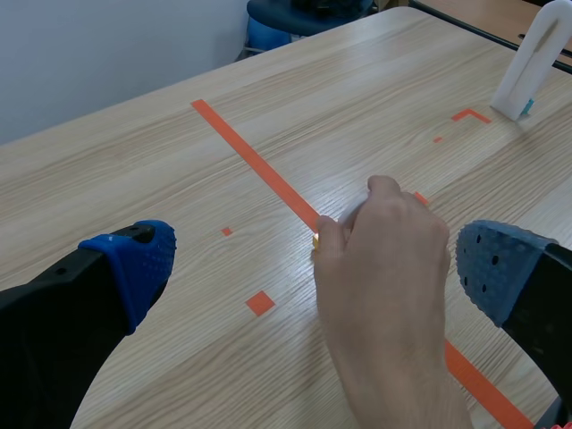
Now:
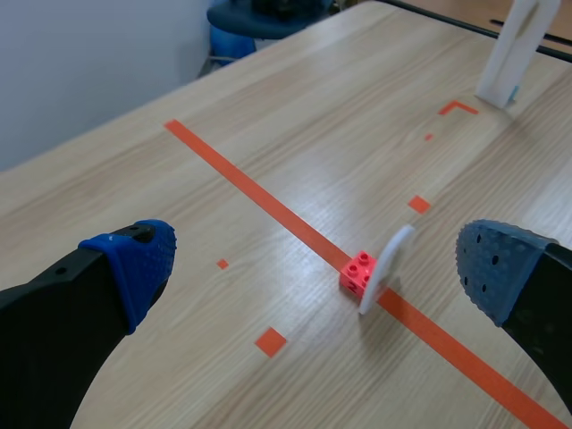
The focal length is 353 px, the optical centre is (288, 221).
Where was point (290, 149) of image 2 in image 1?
[303, 137]
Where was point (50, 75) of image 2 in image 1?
[93, 50]
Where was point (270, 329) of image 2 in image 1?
[261, 292]
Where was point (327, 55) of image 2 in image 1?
[353, 54]
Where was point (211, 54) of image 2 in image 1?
[247, 45]
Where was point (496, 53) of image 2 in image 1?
[513, 66]
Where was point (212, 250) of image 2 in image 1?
[219, 218]
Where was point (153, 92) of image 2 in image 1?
[187, 76]
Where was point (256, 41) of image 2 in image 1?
[292, 37]
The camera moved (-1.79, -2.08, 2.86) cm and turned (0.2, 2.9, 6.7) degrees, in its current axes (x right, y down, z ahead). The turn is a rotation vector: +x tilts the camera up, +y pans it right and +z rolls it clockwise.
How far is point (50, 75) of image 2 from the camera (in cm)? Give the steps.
Same point in image 1: (93, 50)
Lens distortion: small
Corrected for the turn = (93, 50) rotated by (-0.2, -2.9, -6.7) degrees = (50, 72)
Parallax in y = 72 - 75 = -3 px, too small to triangulate
Estimated depth: about 95.3 cm
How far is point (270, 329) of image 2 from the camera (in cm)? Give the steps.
Same point in image 1: (261, 292)
Lens distortion: small
Corrected for the turn = (261, 292) rotated by (-0.2, -2.9, -6.7) degrees = (252, 297)
Parallax in y = 297 - 329 = -32 px
Pixels from centre = 297 - 221 = 76 px
Depth = (focal length * move down - pixels from centre * move ahead) / parallax = (353 * (-2.08) - 76 * 2.86) / (-32) = (-734.24 - 217.36) / (-32) = -951.6 / (-32) = 29.7 cm
